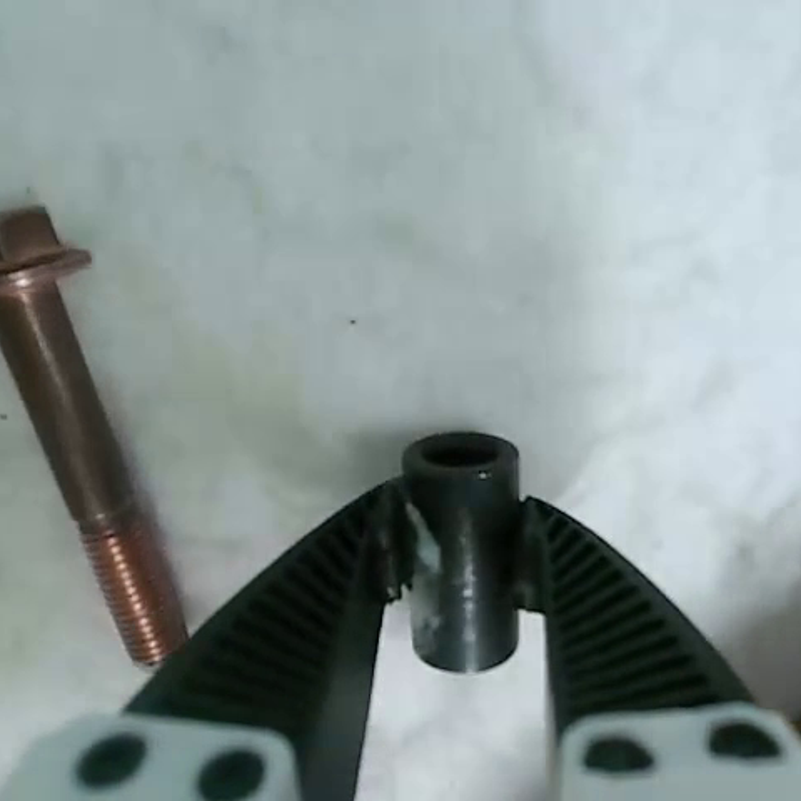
Input: Length of the short black cylindrical sleeve? Reply in plain English.
Output: I'd put the short black cylindrical sleeve at 0.041 m.
Input: Let's figure out how wide the short black cylindrical sleeve is. Reply in plain English.
Output: 0.018 m, roughly.
Input: Let me know the depth of the copper-coloured hex-head bolt. Reply in plain English.
Output: Looks like 0.121 m.
